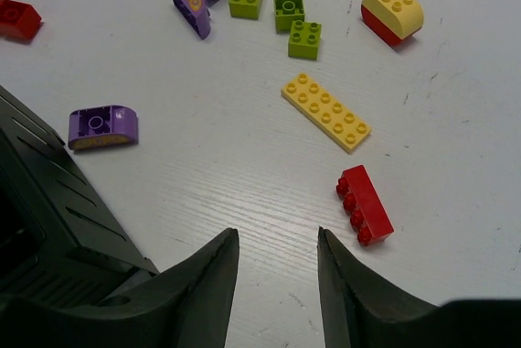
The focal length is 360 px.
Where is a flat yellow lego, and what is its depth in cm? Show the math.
Location: (327, 112)
Opposite edges: (291, 80), (362, 142)
Apparent size = √((362 − 291)² + (142 − 80)²) = 94 px
Real size ≈ 9.7 cm
Depth = focal length × real size / apparent size = 360 × 9.7 / 94 = 37.1 cm
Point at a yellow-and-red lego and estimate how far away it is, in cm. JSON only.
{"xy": [393, 13], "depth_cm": 36.0}
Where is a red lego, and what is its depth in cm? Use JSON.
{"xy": [366, 205], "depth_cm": 29.7}
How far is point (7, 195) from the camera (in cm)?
19.4
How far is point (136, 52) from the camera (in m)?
0.386
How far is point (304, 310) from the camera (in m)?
0.299
